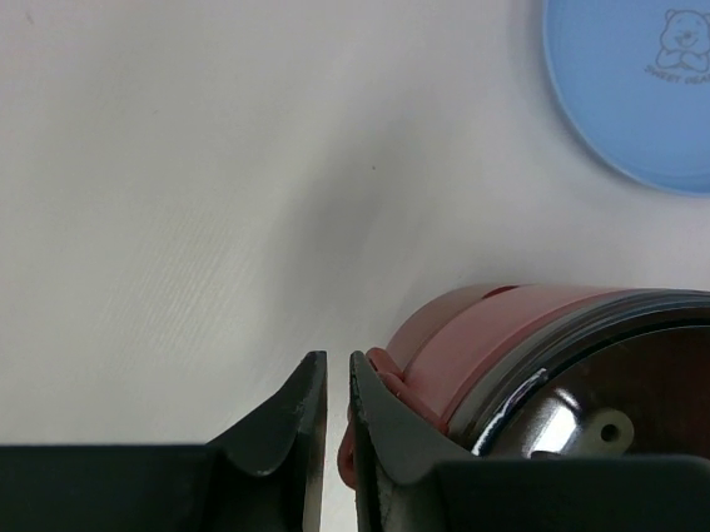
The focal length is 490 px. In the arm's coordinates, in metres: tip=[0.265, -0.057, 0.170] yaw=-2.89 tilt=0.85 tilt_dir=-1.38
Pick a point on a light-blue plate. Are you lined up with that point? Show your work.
Light-blue plate: pixel (635, 65)
Going straight down, the gripper lands at: (321, 325)
Error right in the image ≈ 0.193 m
Error up in the image ≈ 0.159 m
Image right, in the arm's axes = (cos(yaw), sin(yaw)) = (cos(-2.89), sin(-2.89)) = (-0.969, -0.249)
Image up, in the arm's axes = (-sin(yaw), cos(yaw)) = (0.249, -0.969)
Move = error right × image right + error up × image up = 0.193 × (-0.969, -0.249) + 0.159 × (0.249, -0.969) = (-0.147, -0.202) m
Goal = tip + move = (0.265, -0.057) + (-0.147, -0.202) = (0.118, -0.259) m
Distance to move = √((-0.147)² + (-0.202)²) = 0.250 m
Lined up (within 0.02 m)? 0.250 ≥ 0.02, so no
